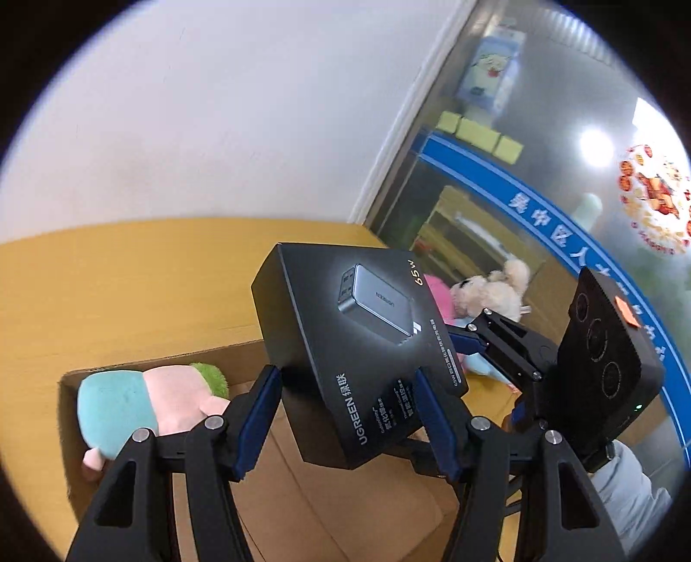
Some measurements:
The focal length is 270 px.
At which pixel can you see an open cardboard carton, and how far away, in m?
column 346, row 497, 0.258 m

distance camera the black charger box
0.116 m

